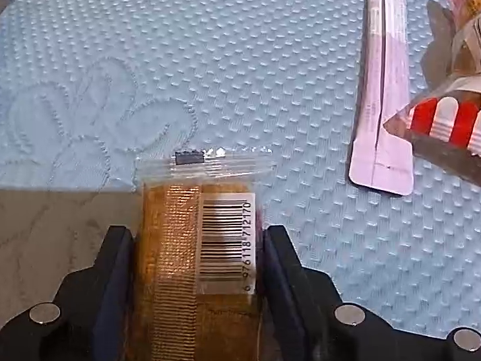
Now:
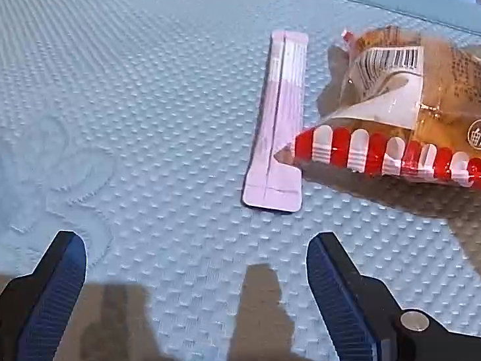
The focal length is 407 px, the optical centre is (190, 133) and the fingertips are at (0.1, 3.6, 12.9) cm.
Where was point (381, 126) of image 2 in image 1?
out of view
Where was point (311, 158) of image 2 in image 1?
[428, 133]
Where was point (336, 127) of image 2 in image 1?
[463, 102]
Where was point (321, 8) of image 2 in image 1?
out of view
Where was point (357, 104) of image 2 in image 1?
[480, 76]
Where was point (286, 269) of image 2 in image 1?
[394, 265]
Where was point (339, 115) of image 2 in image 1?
[465, 88]
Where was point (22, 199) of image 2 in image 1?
[81, 160]
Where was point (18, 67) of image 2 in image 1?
[73, 1]
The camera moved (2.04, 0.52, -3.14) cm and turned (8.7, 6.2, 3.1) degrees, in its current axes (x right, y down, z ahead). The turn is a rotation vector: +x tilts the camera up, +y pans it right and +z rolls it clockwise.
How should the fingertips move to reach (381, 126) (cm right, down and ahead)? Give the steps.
Same point in image 1: out of view, so can't triangulate
Depth ~ 14.7 cm
Right of the camera ~ 7.5 cm
Down from the camera ~ -0.3 cm
Offset = (right, down, depth) - fingertips = (7.5, -0.3, 14.7) - (0.1, 3.6, 12.9) = (7.4, -3.9, 1.8) cm
If I closed now, would that point be between the fingertips? no
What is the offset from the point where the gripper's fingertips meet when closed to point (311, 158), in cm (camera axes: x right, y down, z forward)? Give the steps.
Same point in image 1: (428, 133)
Lens distortion: too large to triangulate
Depth ~ 16.5 cm
Right of the camera ~ 5.1 cm
Down from the camera ~ 1.0 cm
Offset = (right, down, depth) - fingertips = (5.1, 1.0, 16.5) - (0.1, 3.6, 12.9) = (5.0, -2.6, 3.6) cm
If I closed now, would that point be between the fingertips? no
